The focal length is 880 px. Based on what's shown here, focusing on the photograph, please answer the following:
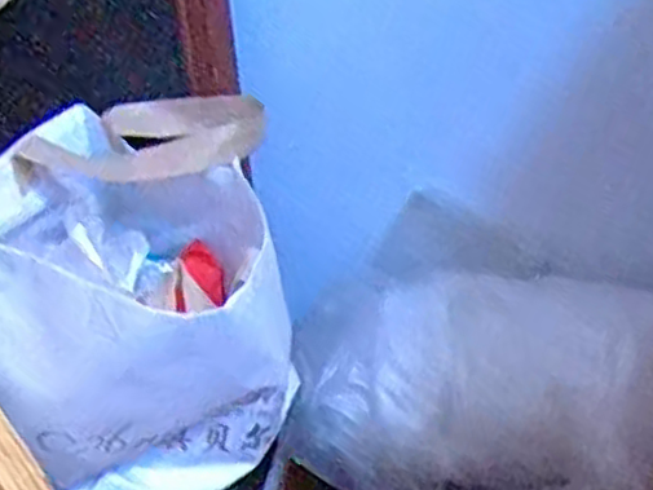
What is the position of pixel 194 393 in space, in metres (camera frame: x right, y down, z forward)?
(-0.085, 0.095, 0.571)

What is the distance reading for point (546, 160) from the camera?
2.580 feet

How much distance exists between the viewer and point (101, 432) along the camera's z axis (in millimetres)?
561

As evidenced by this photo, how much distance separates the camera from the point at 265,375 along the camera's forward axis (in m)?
0.600

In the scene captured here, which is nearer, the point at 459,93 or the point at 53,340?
the point at 53,340

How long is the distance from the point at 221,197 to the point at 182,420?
0.511 ft

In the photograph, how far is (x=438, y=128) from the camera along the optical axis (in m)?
0.776

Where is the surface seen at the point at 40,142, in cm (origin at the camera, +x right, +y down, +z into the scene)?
(-20.2, -7.2, 63.0)

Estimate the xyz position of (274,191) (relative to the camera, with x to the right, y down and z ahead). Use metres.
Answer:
(-0.044, -0.045, 0.748)

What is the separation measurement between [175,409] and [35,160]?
0.670 feet

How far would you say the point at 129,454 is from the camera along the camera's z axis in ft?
1.916

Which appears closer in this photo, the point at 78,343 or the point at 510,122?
the point at 78,343

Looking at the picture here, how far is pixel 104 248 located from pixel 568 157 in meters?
0.420

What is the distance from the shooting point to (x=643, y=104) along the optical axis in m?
0.764

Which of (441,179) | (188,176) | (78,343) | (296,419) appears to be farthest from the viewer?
(441,179)

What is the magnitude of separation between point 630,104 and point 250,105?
0.355 m

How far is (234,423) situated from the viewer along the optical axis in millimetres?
618

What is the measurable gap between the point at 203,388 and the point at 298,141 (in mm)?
253

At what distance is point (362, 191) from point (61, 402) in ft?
1.105

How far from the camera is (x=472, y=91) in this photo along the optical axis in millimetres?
772

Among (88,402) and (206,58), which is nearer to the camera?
(88,402)

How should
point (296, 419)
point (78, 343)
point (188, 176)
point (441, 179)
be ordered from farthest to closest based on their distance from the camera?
point (441, 179), point (296, 419), point (188, 176), point (78, 343)

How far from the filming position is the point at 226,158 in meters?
0.608
